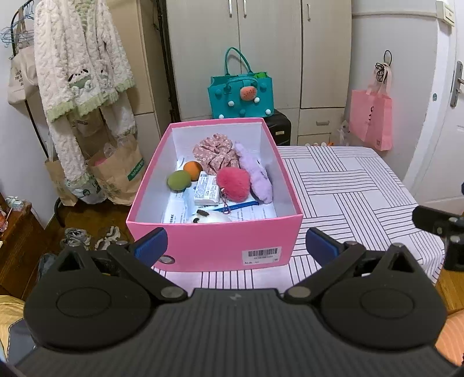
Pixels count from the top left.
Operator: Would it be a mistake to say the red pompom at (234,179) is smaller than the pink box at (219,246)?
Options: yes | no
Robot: no
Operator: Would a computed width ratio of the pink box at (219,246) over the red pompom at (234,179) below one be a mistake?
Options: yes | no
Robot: yes
